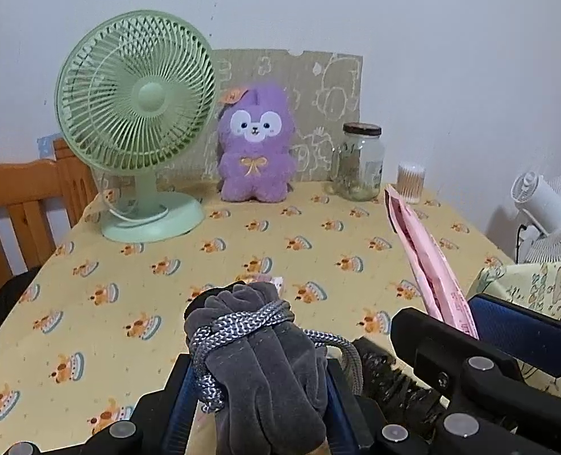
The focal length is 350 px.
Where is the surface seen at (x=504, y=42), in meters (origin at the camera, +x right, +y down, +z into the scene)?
(0.557, -0.480, 0.649)

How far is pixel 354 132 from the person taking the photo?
0.602 meters

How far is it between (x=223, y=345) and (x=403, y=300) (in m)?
0.316

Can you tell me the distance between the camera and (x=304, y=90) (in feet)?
2.181

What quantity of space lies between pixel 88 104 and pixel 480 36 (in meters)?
0.817

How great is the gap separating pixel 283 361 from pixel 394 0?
764 millimetres

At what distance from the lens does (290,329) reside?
109mm

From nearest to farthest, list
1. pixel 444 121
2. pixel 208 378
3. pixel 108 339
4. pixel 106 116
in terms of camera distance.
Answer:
1. pixel 208 378
2. pixel 108 339
3. pixel 106 116
4. pixel 444 121

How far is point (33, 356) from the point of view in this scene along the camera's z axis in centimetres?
26.2

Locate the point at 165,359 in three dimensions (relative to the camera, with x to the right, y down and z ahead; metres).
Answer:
(-0.101, 0.115, 0.279)

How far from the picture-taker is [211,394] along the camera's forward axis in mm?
93

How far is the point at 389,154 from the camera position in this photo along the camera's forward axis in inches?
29.28

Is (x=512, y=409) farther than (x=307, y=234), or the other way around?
(x=307, y=234)

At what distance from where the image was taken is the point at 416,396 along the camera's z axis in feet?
0.700

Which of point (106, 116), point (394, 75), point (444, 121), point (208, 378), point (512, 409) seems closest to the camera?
point (512, 409)

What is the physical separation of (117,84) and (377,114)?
530mm

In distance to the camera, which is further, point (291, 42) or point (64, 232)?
point (64, 232)

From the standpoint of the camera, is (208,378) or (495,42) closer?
(208,378)

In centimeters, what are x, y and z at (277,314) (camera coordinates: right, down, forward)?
(-0.1, 2.8, 11.0)

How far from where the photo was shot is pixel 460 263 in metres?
0.448

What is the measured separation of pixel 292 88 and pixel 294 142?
11.4 cm

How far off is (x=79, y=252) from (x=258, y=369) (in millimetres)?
455

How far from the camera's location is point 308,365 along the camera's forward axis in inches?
3.98
